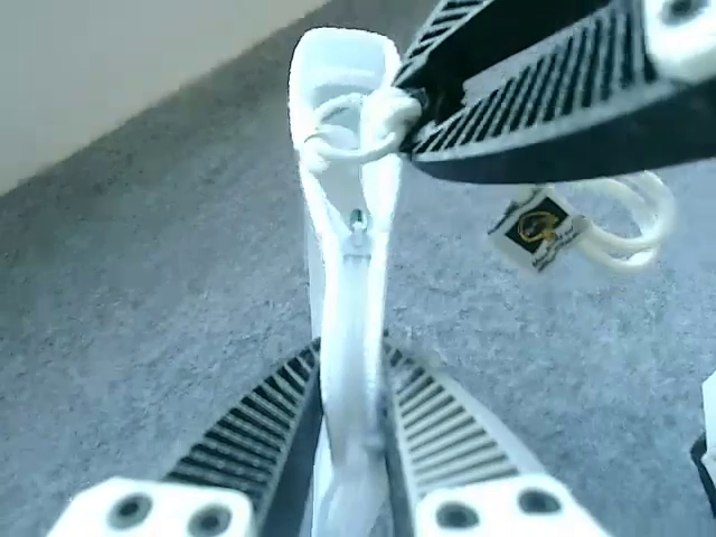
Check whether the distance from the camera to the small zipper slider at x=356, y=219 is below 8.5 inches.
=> Yep.
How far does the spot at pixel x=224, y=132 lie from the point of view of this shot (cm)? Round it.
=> 49
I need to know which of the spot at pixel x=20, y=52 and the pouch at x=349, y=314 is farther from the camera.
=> spot at pixel x=20, y=52
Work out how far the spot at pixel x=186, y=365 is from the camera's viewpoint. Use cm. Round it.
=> 36
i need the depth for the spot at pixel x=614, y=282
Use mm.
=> 345
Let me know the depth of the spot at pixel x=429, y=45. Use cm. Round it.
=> 13
